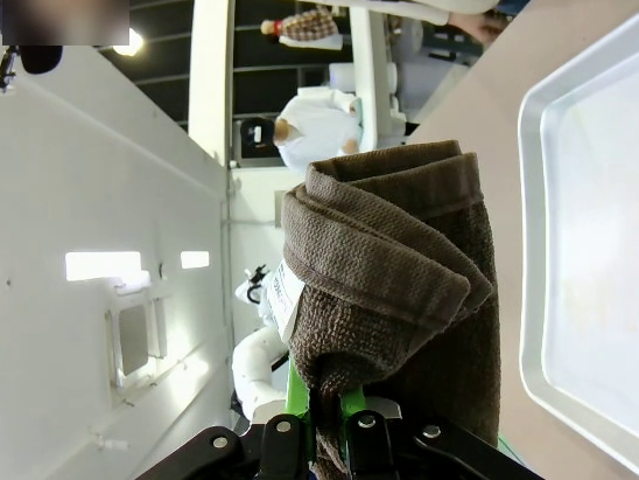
The Euclidean distance from the point at (547, 33) to the folded dark brown cloth at (390, 287) measures 0.47 m.
Seen from the camera, the point at (547, 33) lies further off than the folded dark brown cloth at (390, 287) by about 0.30 m.
The camera's distance to the point at (454, 37) is greater than its distance to the point at (395, 317) by 2.39 m.
From the point at (413, 324) to the point at (99, 60) it is 3.26 m.
From the camera's viewpoint, the farther of the point at (170, 243) and the point at (413, 324) is the point at (170, 243).
In the real scene, the point at (395, 317) and the point at (170, 243) are separated by 4.08 m, point to point.
